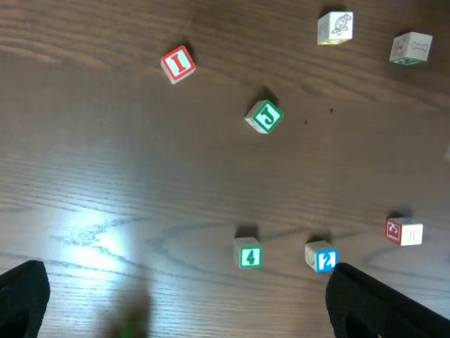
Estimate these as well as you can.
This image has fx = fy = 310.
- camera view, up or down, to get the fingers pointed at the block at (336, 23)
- Looks like up.
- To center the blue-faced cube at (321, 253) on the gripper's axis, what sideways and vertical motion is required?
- In the gripper frame, pointing the fingers straight at the blue-faced cube at (321, 253) calls for a shift of 0.18 metres right and 0.20 metres down.
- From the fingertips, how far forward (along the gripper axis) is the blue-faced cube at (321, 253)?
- Looks like 0.24 metres.
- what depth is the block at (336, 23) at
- Roughly 0.36 metres from the viewpoint.
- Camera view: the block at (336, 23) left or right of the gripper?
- From what I can see, right.
